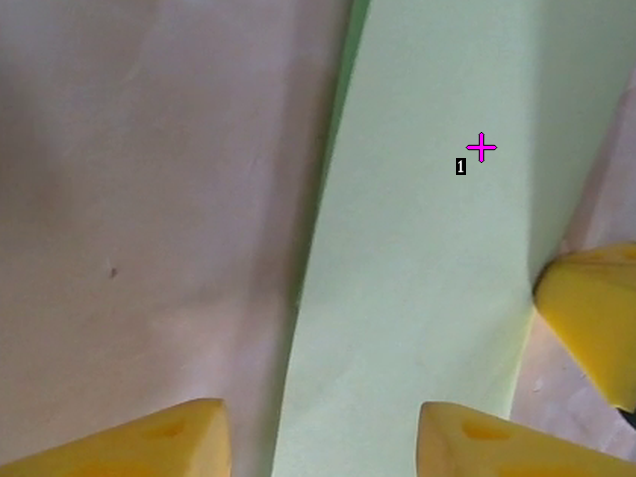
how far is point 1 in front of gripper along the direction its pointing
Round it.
5 cm.
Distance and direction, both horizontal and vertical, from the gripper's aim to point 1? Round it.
3 cm right, then 3 cm up.
